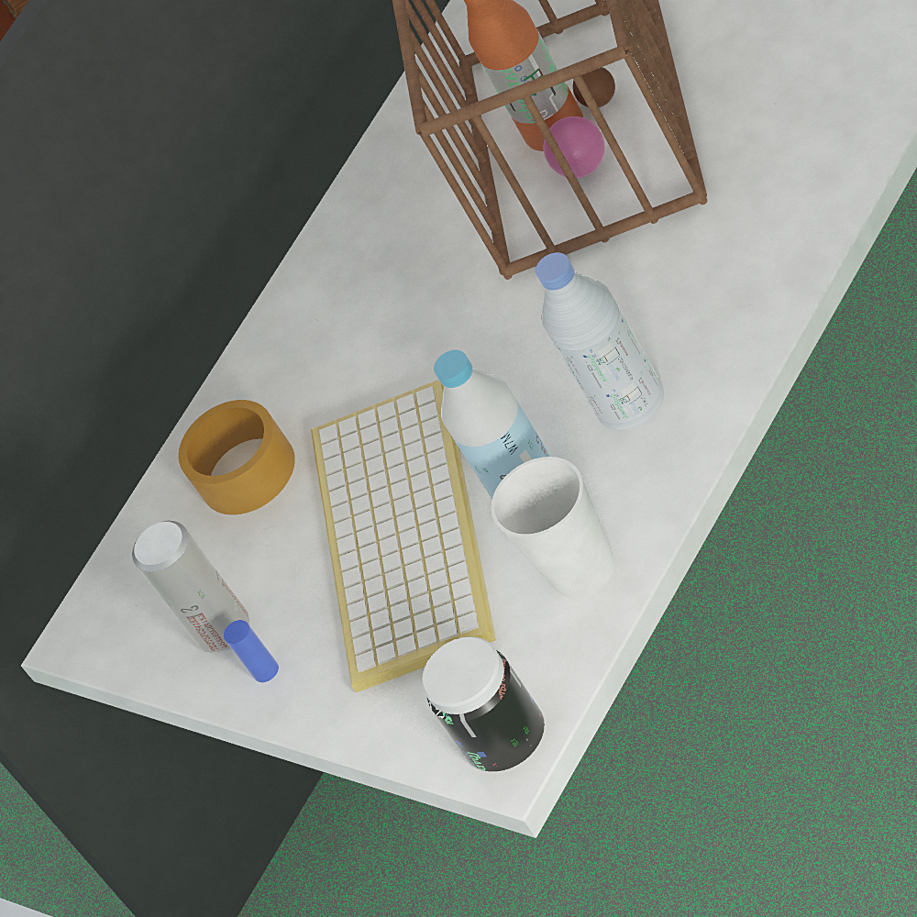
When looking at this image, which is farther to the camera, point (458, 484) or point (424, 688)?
point (458, 484)

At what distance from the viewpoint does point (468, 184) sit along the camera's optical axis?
11.334 feet

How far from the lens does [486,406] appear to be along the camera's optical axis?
3.201 metres

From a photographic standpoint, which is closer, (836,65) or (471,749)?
(471,749)

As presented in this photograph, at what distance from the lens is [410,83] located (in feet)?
11.064

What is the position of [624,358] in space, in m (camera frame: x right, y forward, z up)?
(0.141, 3.259, 0.086)

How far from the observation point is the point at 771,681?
12.826ft

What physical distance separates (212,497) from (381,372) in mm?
195

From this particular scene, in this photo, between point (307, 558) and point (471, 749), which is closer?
point (471, 749)

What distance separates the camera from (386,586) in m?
3.297

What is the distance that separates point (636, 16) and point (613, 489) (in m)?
0.462

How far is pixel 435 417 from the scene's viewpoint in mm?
3395

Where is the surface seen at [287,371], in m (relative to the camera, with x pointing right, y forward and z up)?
(-0.157, 3.522, 0.080)

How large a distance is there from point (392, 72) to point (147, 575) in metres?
0.851

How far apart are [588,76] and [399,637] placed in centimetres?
60.9

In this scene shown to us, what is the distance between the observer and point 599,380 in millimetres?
3266

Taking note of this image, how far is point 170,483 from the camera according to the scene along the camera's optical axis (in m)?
3.493
